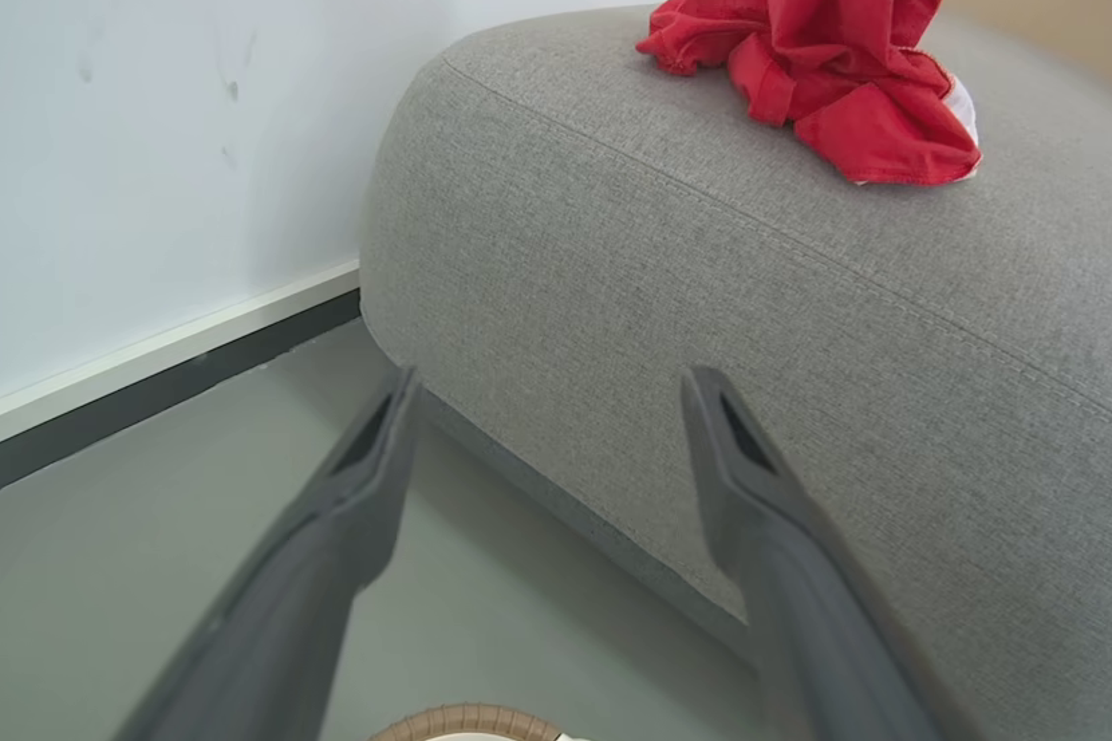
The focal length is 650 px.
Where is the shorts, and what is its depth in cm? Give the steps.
Location: (828, 55)
Edge pixels: (652, 14), (932, 19)
Apparent size = √((932 - 652)² + (19 - 14)²) = 280 px
Real size ≈ 14.8 cm
Depth = focal length × real size / apparent size = 650 × 14.8 / 280 = 34.4 cm
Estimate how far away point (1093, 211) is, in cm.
35.7
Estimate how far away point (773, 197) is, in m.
0.324
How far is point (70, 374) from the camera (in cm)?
44.3
